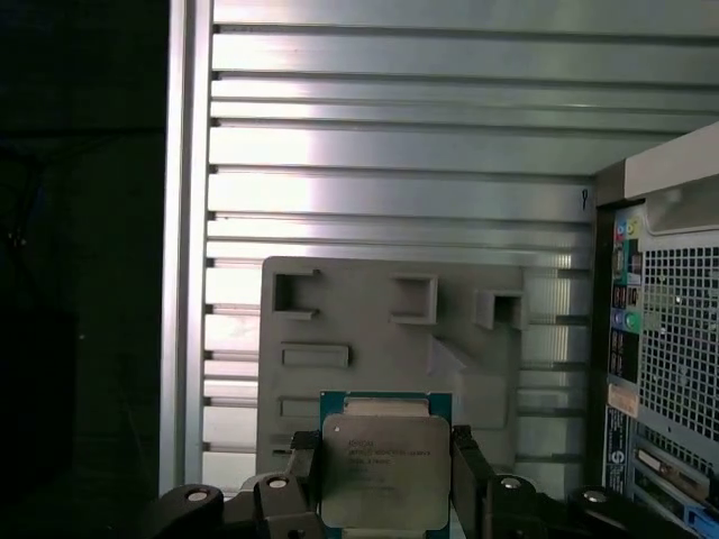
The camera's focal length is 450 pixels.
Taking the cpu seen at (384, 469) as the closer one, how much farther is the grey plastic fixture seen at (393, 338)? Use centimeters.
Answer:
22.6
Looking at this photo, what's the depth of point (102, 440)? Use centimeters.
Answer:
123.7
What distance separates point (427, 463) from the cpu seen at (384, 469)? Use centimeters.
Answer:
1.4
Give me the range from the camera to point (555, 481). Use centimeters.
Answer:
38.1
